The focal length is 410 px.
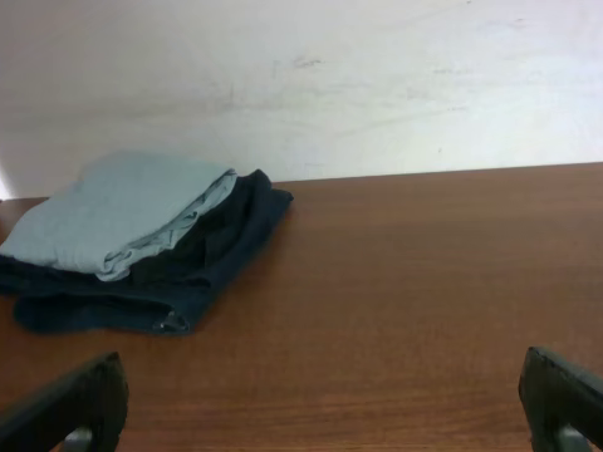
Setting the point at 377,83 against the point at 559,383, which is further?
the point at 377,83

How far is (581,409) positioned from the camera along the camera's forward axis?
0.07m

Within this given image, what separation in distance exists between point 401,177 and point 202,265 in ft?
1.11

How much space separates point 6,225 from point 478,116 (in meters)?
0.69

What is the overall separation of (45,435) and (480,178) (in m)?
0.59

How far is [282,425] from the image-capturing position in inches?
10.82

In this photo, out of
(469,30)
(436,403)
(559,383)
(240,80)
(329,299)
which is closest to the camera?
(559,383)

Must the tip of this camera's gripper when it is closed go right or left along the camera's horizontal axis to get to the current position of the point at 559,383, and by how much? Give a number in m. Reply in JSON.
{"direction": "right", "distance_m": 0.046}

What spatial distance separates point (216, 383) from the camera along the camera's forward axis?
0.31m

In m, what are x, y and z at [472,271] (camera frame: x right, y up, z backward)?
(0.169, -0.045, -0.392)

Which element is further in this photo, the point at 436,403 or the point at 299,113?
the point at 299,113

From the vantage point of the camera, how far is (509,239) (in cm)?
43.1

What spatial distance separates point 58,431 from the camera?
0.07 meters

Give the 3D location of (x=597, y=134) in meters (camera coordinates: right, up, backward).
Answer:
(0.426, 0.131, -0.558)

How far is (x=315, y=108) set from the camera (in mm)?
577

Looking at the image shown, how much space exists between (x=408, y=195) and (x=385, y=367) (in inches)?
11.70

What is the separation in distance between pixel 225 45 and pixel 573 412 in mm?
567

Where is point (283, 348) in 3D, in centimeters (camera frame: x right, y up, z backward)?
(-1.4, -10.0, -33.5)

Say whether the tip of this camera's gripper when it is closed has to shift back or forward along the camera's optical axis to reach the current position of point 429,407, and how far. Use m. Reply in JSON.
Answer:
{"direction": "forward", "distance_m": 0.176}

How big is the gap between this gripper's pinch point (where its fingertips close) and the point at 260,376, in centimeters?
23.6

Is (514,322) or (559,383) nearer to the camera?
(559,383)

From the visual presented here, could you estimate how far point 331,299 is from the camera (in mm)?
382

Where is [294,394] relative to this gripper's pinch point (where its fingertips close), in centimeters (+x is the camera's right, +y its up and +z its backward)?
(-1.0, -8.8, -20.0)

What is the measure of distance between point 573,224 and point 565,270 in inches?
3.80

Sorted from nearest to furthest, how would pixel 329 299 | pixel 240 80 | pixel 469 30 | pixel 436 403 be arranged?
pixel 436 403 → pixel 329 299 → pixel 469 30 → pixel 240 80

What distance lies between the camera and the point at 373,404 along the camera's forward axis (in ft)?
0.92

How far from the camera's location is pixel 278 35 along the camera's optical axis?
0.53m
